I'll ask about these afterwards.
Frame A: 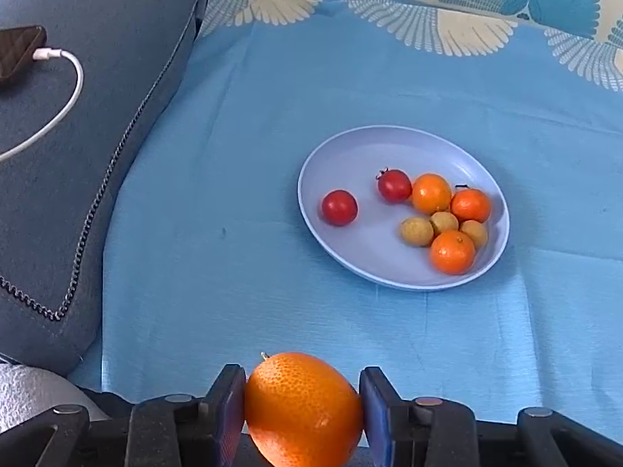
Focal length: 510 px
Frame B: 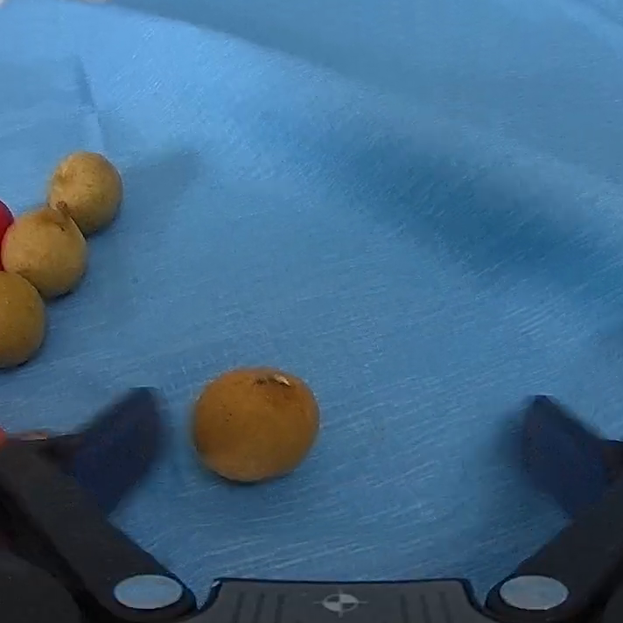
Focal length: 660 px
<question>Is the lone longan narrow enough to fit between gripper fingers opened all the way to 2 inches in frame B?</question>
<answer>yep</answer>
